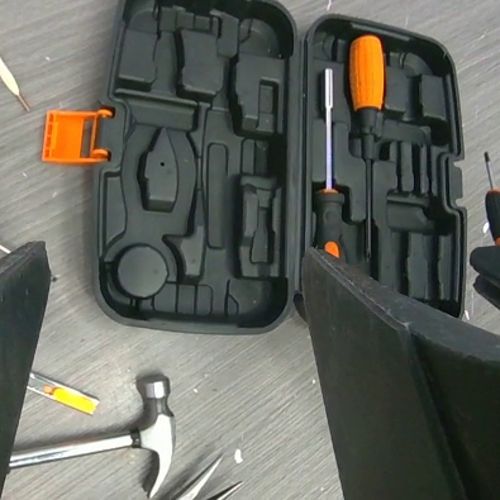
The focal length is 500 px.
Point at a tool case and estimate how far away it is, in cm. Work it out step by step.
Position in the image: (201, 138)
Edges: (44, 155), (462, 155)
Size in pixels = 462 - 44 = 418 px
Real size ≈ 33.6 cm
Depth = focal length * real size / size in pixels = 500 * 33.6 / 418 = 40.2 cm
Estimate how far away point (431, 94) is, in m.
0.42
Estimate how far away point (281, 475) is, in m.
0.36
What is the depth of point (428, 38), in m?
0.42
